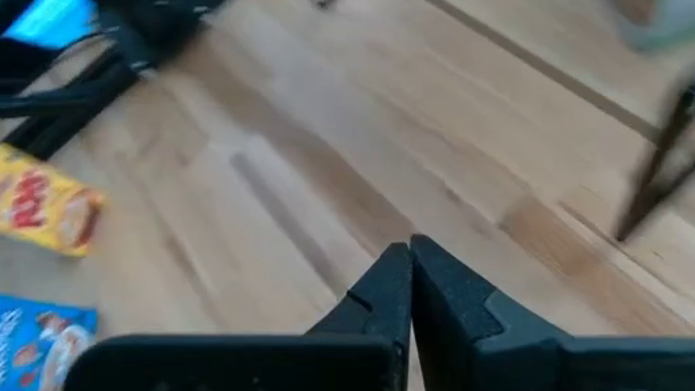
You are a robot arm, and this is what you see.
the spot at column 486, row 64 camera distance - 408 millimeters
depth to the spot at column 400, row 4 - 478 millimeters
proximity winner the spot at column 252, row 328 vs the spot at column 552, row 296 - the spot at column 552, row 296
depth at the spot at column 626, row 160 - 327 millimeters
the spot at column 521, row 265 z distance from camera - 325 millimeters
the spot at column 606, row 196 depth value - 322 millimeters
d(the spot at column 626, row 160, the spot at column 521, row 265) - 117 millimeters
